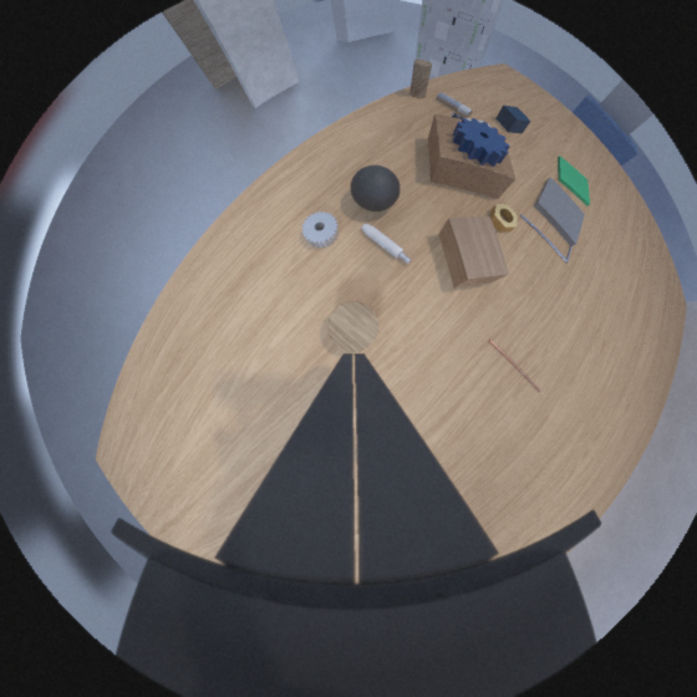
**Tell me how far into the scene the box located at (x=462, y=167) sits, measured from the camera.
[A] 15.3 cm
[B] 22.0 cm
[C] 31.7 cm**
[A] 15.3 cm

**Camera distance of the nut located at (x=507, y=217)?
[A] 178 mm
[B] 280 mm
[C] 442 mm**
[A] 178 mm

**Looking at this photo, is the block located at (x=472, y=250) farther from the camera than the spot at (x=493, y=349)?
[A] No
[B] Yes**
[A] No

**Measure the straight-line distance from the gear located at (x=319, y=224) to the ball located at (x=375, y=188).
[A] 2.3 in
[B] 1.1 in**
[A] 2.3 in

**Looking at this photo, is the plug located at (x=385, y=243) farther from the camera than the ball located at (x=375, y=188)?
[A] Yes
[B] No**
[A] Yes

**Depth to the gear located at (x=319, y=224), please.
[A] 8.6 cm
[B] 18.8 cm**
[B] 18.8 cm

